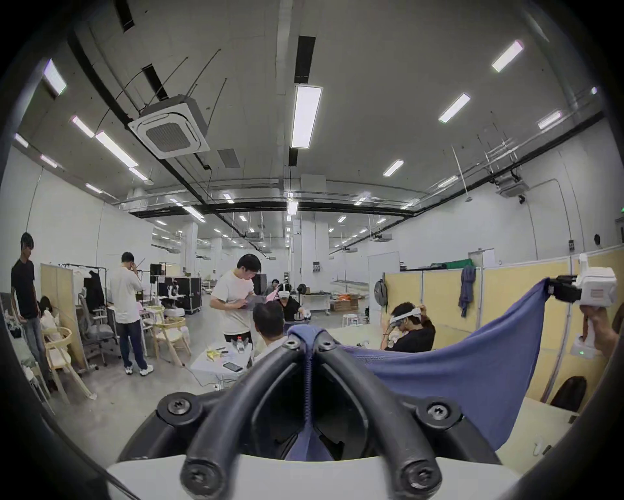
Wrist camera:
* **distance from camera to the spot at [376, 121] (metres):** 4.03
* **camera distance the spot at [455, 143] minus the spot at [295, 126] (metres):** 2.11
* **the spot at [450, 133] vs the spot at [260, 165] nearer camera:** spot at [450, 133]
